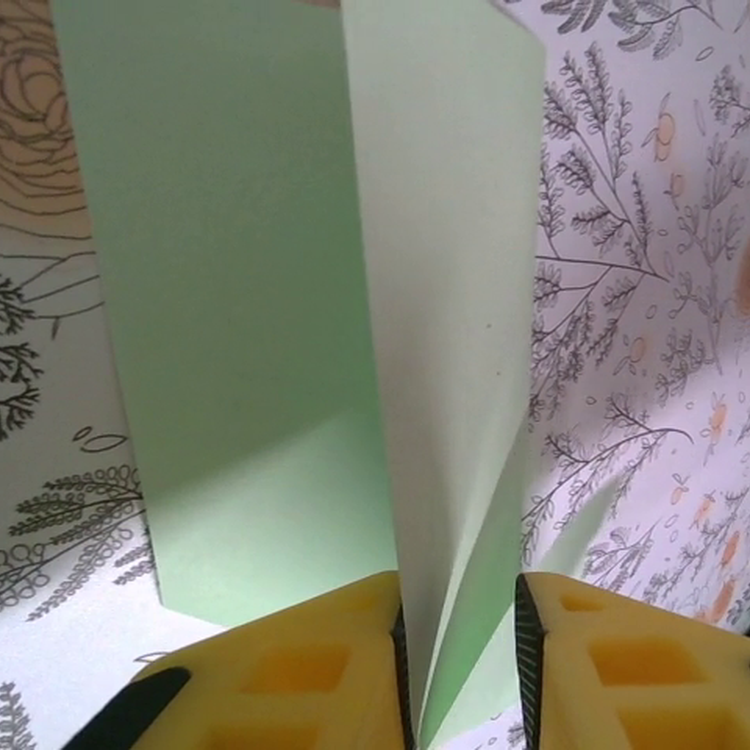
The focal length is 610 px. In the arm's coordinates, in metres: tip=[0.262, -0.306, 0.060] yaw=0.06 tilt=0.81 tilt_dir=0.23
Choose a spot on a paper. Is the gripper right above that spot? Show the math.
Paper: pixel (235, 313)
Going straight down, the gripper lands at: (317, 502)
Offset right in the image ≈ -0.012 m
Offset up in the image ≈ 0.041 m
Image right, in the arm's axes = (cos(yaw), sin(yaw)) = (cos(0.06), sin(0.06)) = (0.998, 0.060)
Image up, in the arm's axes = (-sin(yaw), cos(yaw)) = (-0.060, 0.998)
Move = offset right × image right + offset up × image up = -0.012 × (0.998, 0.060) + 0.041 × (-0.060, 0.998) = (-0.014, 0.040) m
New position = tip + move = (0.262, -0.306) + (-0.014, 0.040) = (0.248, -0.266) m
Length of the move = √((-0.014)² + 0.040²) = 0.042 m
Lined up (within 0.02 m)? 0.042 ≥ 0.02, so no
